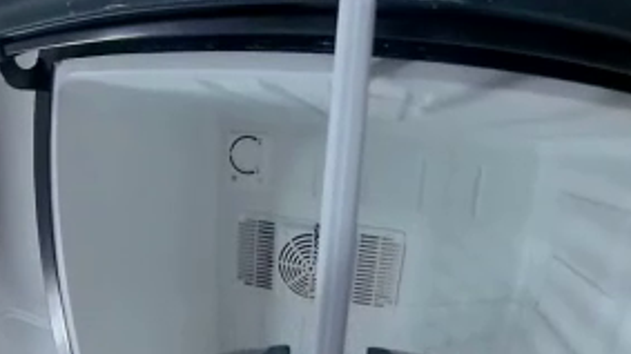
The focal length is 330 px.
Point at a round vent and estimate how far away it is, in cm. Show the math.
Location: (299, 252)
Endpoints: (298, 234), (298, 295)
Size in pixels = 295 − 234 = 61 px
Actual size ≈ 7.3 cm
Distance = focal length × actual size ÷ size in pixels = 330 × 7.3 ÷ 61 = 39.5 cm
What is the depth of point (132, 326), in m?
0.267
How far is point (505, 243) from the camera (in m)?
0.334
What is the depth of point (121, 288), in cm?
25.4
